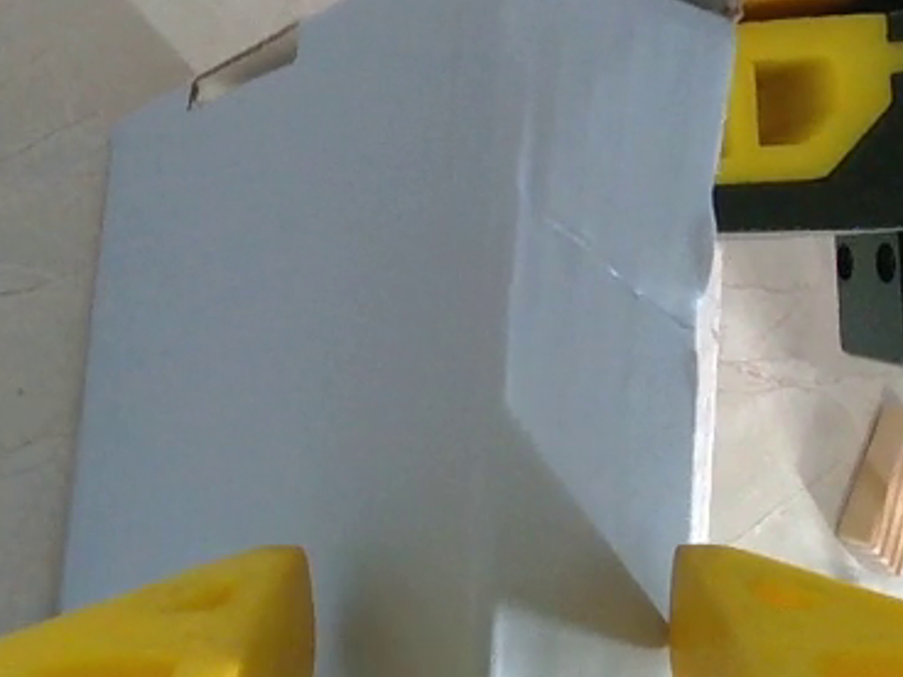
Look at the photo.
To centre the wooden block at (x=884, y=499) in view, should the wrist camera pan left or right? right
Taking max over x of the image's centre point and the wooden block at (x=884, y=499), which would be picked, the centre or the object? the object
